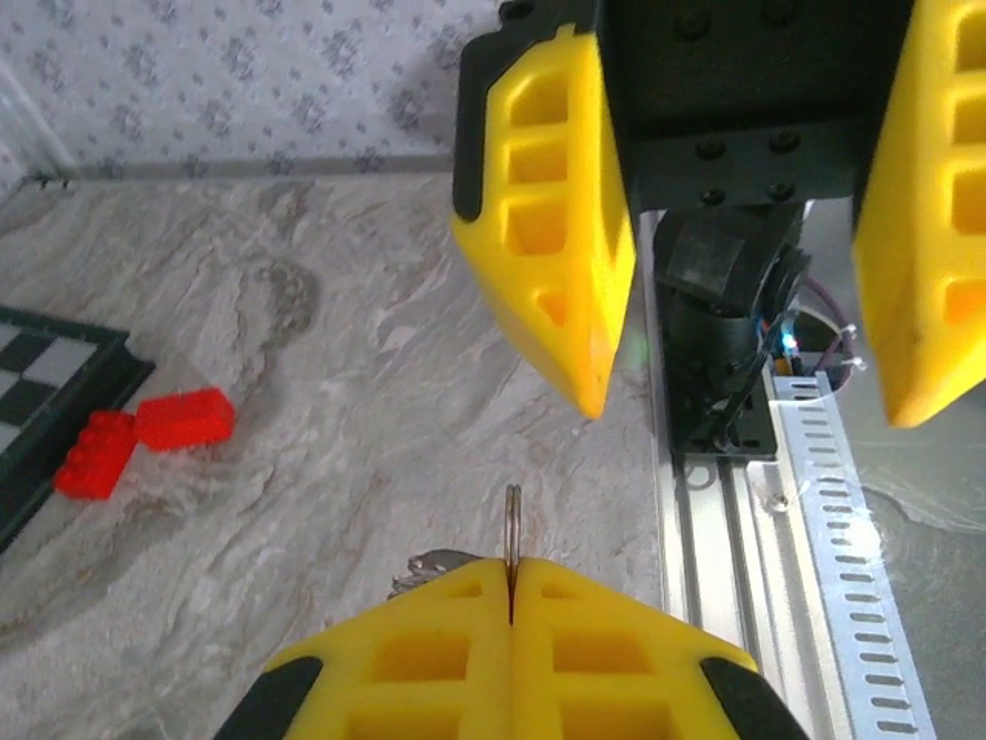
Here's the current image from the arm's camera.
If this photo were printed as a transparency, would the chessboard at [63, 369] appear on the left or right when viewed face-up?
1) right
2) left
2)
The red block at [187, 420] sits toward which compass direction, east or west, if this photo was taken with the camera level and looking south?
1) east
2) west
1)
If arms enter from the left and right edges of the photo and the nearer arm always does the grasp, should the right arm take the chessboard at [63, 369]?
1) no
2) yes
1)
